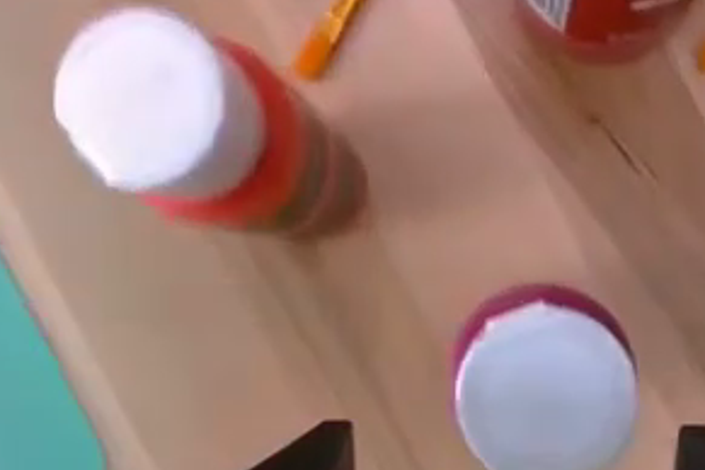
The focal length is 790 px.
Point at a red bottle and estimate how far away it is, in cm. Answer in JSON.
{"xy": [195, 119], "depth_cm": 11.7}
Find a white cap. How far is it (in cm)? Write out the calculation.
Pixel: (546, 388)
Edges: (454, 386), (635, 386)
Size in pixels = 635 − 454 = 181 px
Actual size ≈ 2.7 cm
Depth = focal length × actual size ÷ size in pixels = 790 × 2.7 ÷ 181 = 11.8 cm
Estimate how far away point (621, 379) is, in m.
0.11
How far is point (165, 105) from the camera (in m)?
0.12
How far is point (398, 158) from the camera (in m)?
0.21
